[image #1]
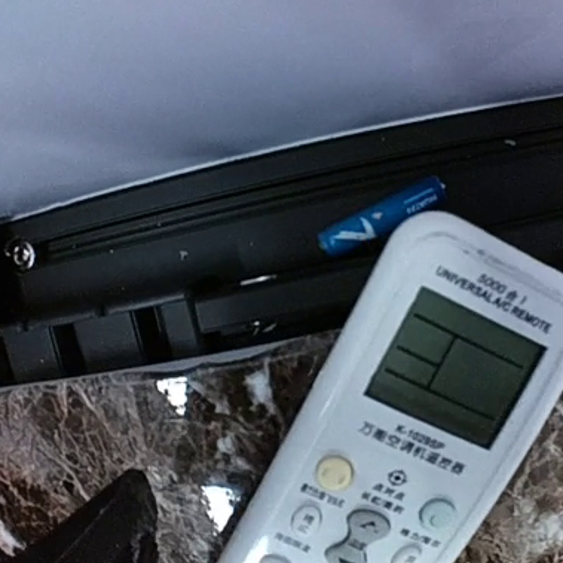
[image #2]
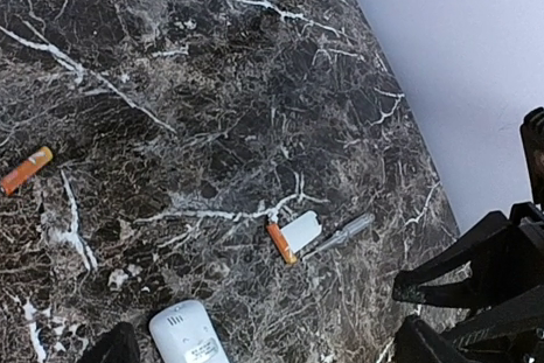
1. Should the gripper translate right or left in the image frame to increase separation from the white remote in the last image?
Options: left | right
right
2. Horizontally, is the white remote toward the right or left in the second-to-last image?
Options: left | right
right
